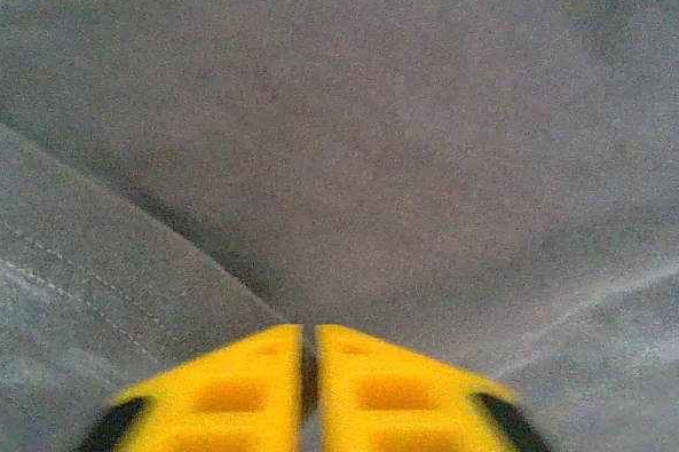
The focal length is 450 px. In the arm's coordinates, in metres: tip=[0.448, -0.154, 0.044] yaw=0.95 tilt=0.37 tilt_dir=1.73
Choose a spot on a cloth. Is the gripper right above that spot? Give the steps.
Cloth: pixel (347, 110)
Going straight down, the gripper lands at: (287, 304)
Gap right in the picture ≈ 0.015 m
Gap up in the picture ≈ 0.048 m
Picture right, in the arm's axes = (cos(yaw), sin(yaw)) = (cos(0.95), sin(0.95)) = (0.582, 0.813)
Picture up, in the arm's axes = (-sin(yaw), cos(yaw)) = (-0.813, 0.582)
Move = gap right * picture right + gap up * picture up = 0.015 * (0.582, 0.813) + 0.048 * (-0.813, 0.582) = (-0.030, 0.040) m
New position = tip + move = (0.448, -0.154) + (-0.030, 0.040) = (0.418, -0.114) m
Distance to move = sqrt((-0.030)^2 + 0.040^2) = 0.050 m
Lined up (within 0.02 m)? 0.050 >= 0.02, so no
